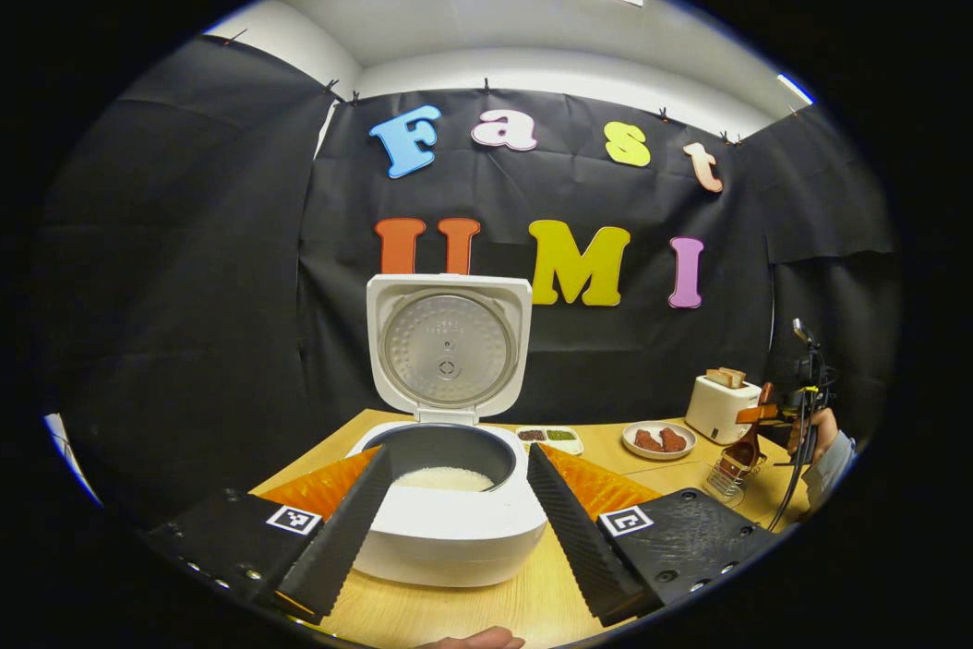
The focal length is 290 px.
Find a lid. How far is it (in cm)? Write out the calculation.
Pixel: (447, 319)
Opposite edges: (369, 349), (525, 349)
Apparent size = 525 - 369 = 156 px
True size ~ 21.3 cm
Depth = focal length * true size / apparent size = 290 * 21.3 / 156 = 39.6 cm
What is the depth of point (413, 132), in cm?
76.9
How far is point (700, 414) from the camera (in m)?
0.540
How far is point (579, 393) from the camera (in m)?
0.853
